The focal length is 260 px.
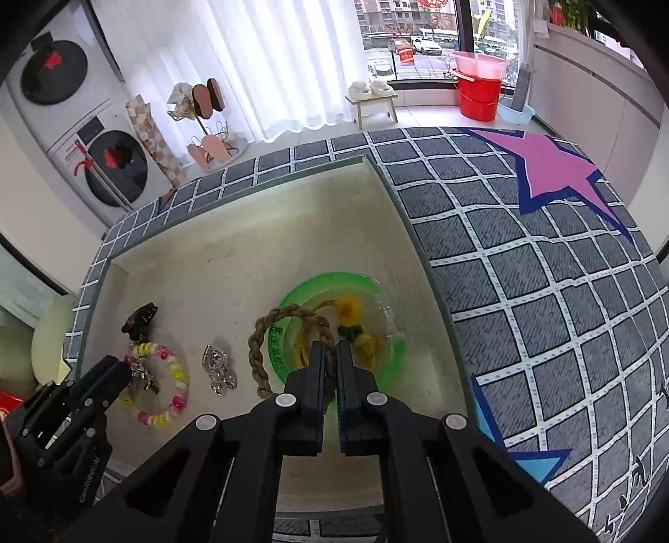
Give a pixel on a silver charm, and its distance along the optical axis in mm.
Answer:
(217, 367), 143 mm

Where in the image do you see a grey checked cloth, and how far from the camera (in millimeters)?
(523,271), 134 millimeters

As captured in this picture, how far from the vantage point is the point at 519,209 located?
15.9 centimetres

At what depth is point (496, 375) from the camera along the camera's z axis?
4.38 inches

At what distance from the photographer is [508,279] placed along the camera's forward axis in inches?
5.35

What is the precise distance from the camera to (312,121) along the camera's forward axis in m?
1.477

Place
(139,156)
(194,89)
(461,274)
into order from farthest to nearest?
1. (139,156)
2. (194,89)
3. (461,274)

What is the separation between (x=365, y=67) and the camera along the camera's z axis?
1.131 m

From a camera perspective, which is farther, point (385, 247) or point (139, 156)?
point (139, 156)

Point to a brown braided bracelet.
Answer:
(257,346)

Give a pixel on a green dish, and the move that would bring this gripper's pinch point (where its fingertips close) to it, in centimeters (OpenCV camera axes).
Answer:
(292, 300), offset (-2.1, -2.8, 1.5)

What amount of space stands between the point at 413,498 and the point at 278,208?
20.1 centimetres

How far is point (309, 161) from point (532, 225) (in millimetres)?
219

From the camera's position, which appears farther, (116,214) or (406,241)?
(116,214)

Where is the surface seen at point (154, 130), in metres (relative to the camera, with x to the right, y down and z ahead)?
(-1.144, -1.025, 1.183)

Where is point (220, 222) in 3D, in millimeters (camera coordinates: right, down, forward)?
(-91, -54, 202)

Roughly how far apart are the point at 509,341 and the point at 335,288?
10.7 centimetres

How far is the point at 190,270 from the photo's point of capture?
20.1 cm

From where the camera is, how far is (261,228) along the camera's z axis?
0.204 metres

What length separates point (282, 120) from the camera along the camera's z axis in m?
1.450

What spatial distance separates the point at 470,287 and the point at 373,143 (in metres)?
0.185
